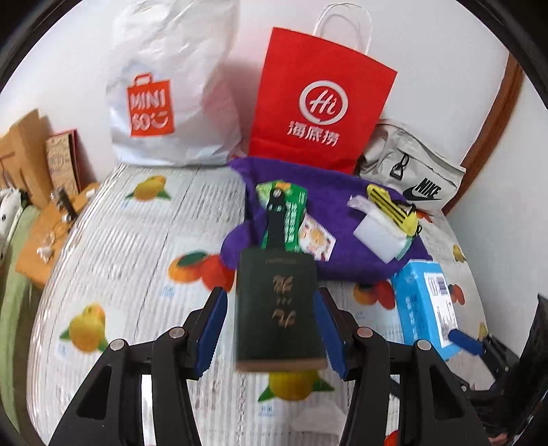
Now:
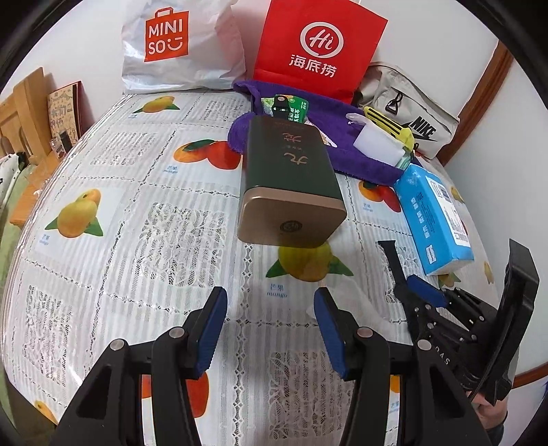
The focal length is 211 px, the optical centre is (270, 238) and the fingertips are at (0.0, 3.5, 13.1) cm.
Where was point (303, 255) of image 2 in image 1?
[290, 379]
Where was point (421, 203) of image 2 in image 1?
[414, 305]
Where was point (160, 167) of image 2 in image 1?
[157, 287]
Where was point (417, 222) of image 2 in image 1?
[409, 322]
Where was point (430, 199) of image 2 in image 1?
[423, 302]
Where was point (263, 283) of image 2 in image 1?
[255, 406]
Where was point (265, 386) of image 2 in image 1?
out of view
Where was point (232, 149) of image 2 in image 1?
[226, 266]
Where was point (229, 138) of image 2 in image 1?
[222, 254]
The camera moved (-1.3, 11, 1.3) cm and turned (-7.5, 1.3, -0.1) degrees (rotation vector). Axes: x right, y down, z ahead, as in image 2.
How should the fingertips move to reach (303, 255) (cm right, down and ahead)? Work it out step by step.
Same point in image 1: (290, 379)
Lens distortion: too large to triangulate
Depth ~ 19.6 cm
Right of the camera = (x - centre x) * depth / focal length = (303 - 270) * 19.6 / 211 = 3.1 cm
Down from the camera = (y - centre y) * depth / focal length = (255 - 238) * 19.6 / 211 = 1.6 cm
Offset = (right, down, depth) - fingertips = (3.1, 1.6, 19.6) - (0.0, 3.5, 13.1) = (3.1, -1.9, 6.5) cm
Between the fingers? no
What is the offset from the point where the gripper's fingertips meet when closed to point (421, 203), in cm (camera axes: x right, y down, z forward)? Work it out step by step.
Same point in image 1: (414, 305)
Lens distortion: too large to triangulate
Depth ~ 23.4 cm
Right of the camera ~ 20.9 cm
Down from the camera ~ -4.8 cm
Offset = (right, down, depth) - fingertips = (20.9, -4.8, 23.4) - (0.0, 3.5, 13.1) = (20.9, -8.3, 10.3) cm
Between the fingers? no
